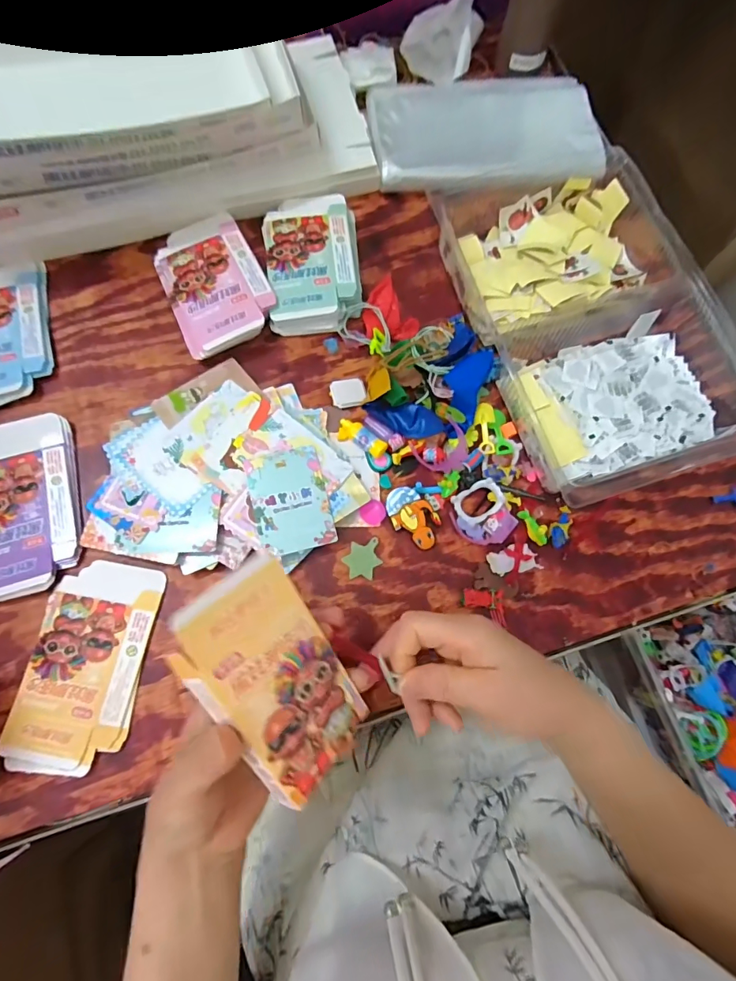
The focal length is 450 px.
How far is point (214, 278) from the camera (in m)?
0.430
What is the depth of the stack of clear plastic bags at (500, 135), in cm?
51.3
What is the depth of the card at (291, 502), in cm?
38.0
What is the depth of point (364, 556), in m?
0.382
